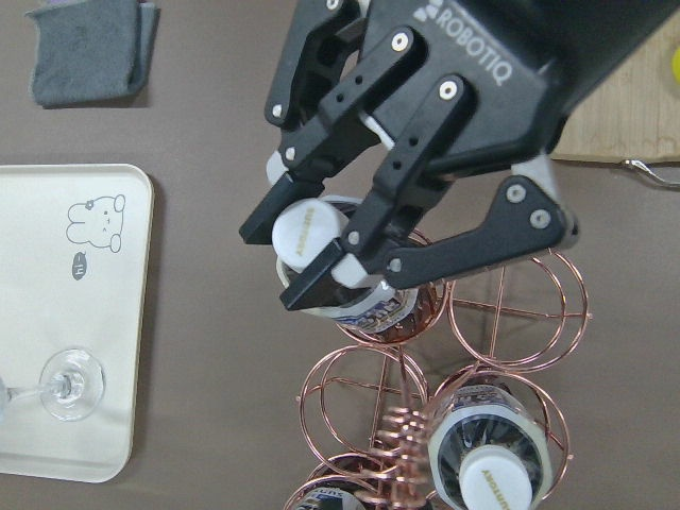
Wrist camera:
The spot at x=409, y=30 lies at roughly 14 cm from the camera.
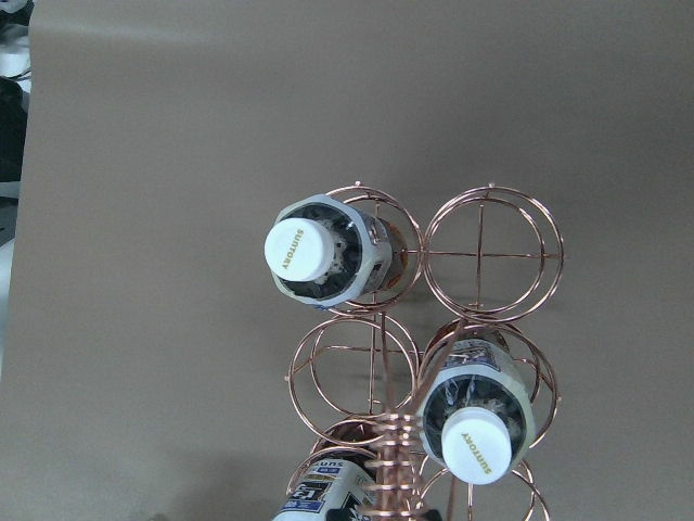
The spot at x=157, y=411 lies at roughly 51 cm from the camera.
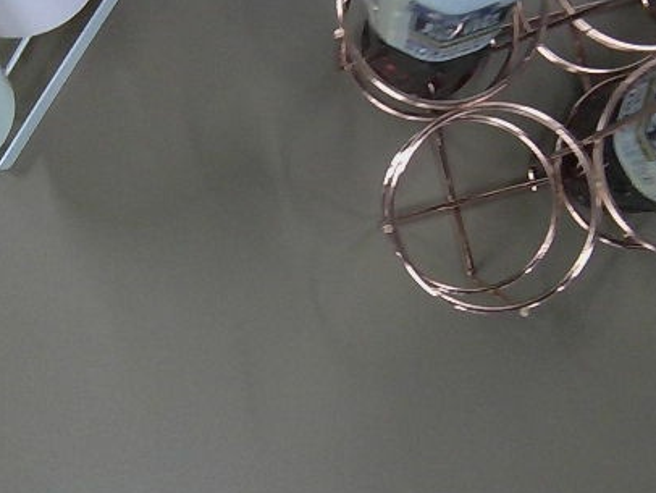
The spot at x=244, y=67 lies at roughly 38 cm from the camera.
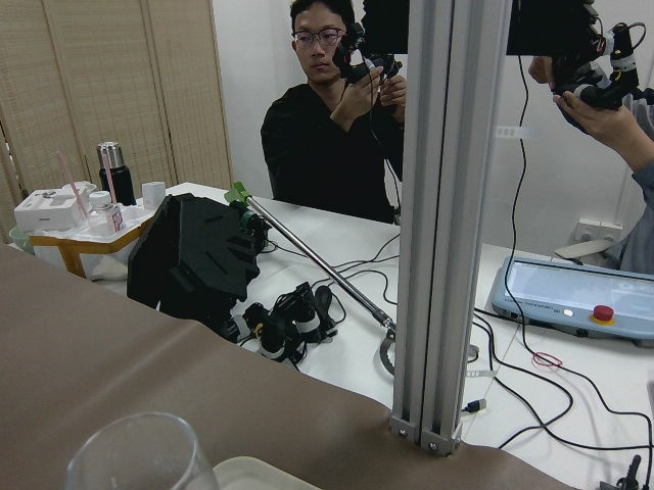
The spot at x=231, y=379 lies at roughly 57 cm from the camera.
